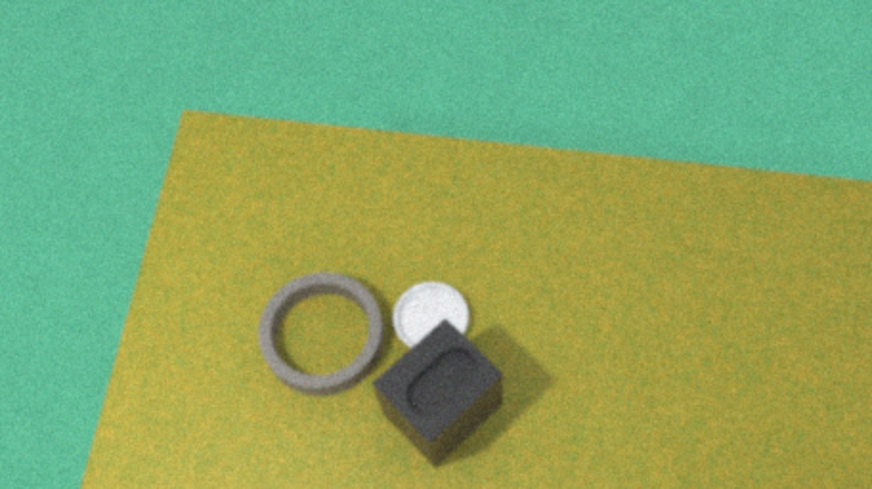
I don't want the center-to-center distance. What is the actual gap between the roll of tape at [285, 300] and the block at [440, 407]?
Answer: approx. 3 centimetres
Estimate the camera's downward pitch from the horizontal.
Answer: approx. 66 degrees
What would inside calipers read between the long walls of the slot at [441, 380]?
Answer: approx. 3 centimetres
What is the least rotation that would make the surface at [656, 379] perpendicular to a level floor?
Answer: approx. 90 degrees
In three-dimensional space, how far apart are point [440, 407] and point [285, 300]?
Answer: approx. 17 centimetres
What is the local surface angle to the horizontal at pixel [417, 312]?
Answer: approx. 1 degree
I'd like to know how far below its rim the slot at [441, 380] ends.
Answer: approx. 1 centimetre
